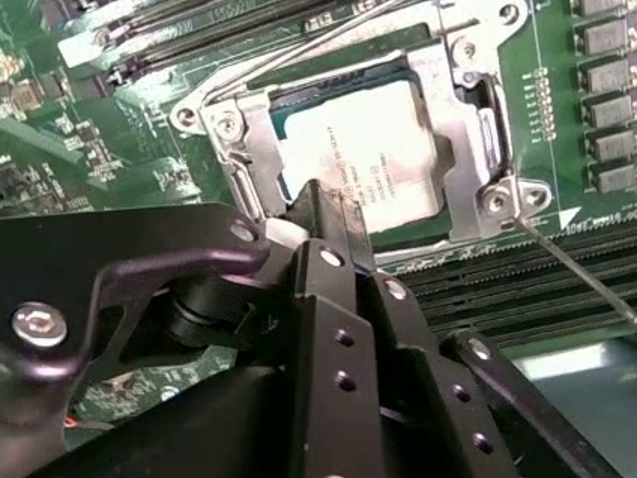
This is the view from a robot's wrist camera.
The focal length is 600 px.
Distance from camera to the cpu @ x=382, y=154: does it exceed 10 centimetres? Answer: yep
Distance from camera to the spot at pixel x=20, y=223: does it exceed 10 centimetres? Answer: nope
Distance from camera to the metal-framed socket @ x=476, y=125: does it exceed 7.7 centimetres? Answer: yep
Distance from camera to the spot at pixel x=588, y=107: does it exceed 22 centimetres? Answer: nope
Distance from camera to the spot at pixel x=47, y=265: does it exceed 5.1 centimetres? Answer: yep
